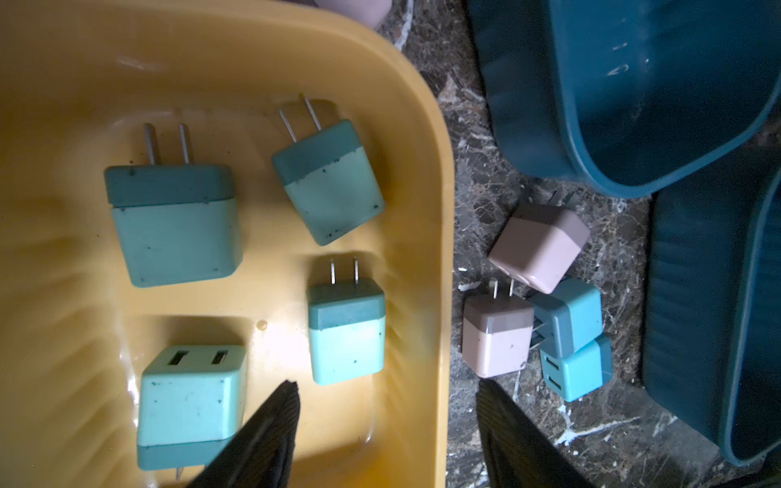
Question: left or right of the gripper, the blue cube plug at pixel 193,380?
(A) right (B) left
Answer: (B)

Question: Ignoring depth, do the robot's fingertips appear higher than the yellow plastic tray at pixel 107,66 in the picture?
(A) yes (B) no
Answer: (B)

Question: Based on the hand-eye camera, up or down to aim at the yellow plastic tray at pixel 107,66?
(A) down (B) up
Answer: (B)

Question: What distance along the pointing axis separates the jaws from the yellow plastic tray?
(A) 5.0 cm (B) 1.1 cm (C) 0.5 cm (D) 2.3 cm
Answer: (A)

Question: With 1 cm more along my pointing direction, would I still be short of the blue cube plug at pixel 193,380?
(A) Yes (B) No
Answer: (A)

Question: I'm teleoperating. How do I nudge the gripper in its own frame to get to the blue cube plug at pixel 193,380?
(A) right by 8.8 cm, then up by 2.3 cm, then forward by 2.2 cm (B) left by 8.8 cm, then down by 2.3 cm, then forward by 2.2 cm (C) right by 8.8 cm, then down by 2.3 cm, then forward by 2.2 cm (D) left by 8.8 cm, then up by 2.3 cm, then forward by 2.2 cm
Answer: (B)

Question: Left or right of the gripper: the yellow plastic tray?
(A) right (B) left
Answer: (B)

